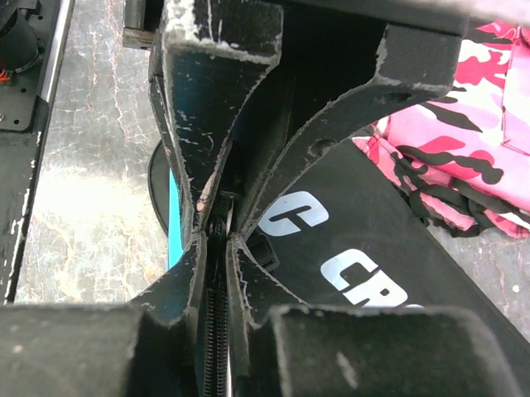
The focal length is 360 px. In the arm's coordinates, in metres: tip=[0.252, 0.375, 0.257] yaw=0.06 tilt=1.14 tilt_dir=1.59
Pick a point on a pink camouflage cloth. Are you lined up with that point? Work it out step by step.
Pink camouflage cloth: at (473, 150)
Going straight down, the gripper lands at: (199, 271)
Error right in the picture ≈ 0.291 m
Error up in the picture ≈ 0.126 m
Picture right, in the arm's axes = (cos(yaw), sin(yaw)) = (cos(0.06), sin(0.06)) = (0.998, 0.060)
Picture up, in the arm's axes = (-sin(yaw), cos(yaw)) = (-0.060, 0.998)
Move = error right · picture right + error up · picture up = 0.291 · (0.998, 0.060) + 0.126 · (-0.060, 0.998) = (0.283, 0.143) m
Goal = tip + move = (0.252, 0.375) + (0.283, 0.143) = (0.535, 0.518) m
Distance to move = √(0.283² + 0.143²) = 0.317 m
Lined up (within 0.02 m)? 0.317 ≥ 0.02, so no
